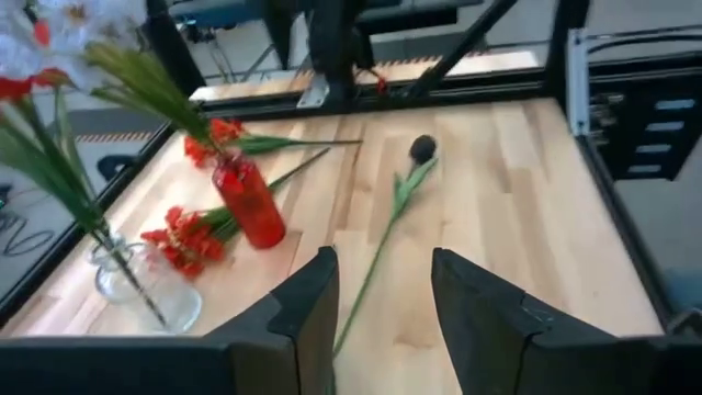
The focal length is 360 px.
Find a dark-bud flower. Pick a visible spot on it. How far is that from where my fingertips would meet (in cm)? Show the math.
Where the fingertips would meet: at (387, 262), depth ≈ 11.0 cm
Dark-bud flower: at (422, 147), depth ≈ 50.0 cm
Ahead = object depth - fingertip depth = 50.0 - 11.0 = 39.0 cm
Right of the fingertips ≈ 8.6 cm
Down from the fingertips ≈ -9.4 cm
Distance = sqrt(ahead^2 + right^2 + down^2) = sqrt(39.0^2 + 8.6^2 + (-9.4)^2) = 41.0 cm
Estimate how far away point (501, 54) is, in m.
0.70
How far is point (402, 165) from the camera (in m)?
0.52
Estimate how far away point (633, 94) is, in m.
0.55
